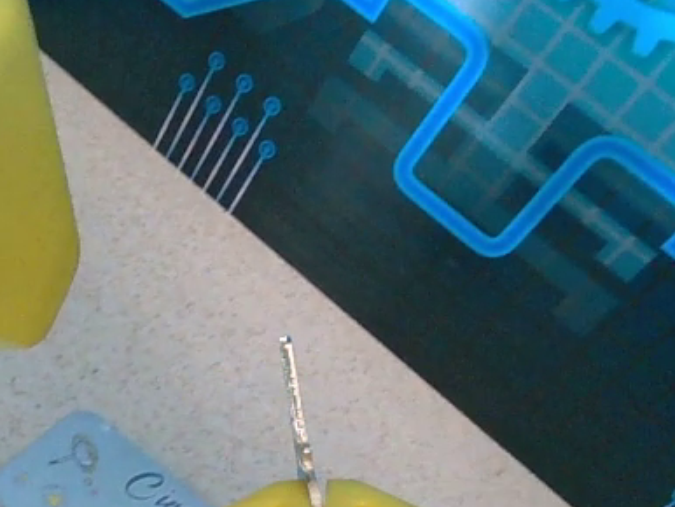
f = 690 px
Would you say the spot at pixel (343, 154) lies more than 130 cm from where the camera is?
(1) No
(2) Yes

(1)

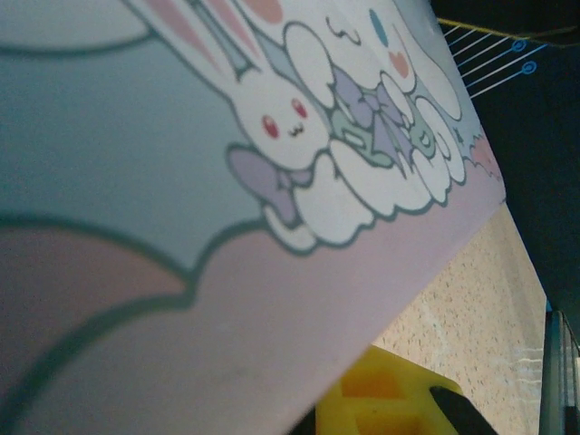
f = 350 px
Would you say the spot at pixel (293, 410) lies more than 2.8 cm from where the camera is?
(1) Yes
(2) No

(1)

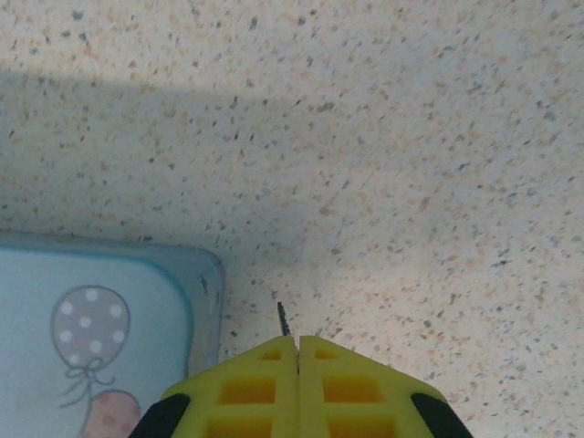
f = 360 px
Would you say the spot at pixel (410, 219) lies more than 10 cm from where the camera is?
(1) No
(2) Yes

(2)

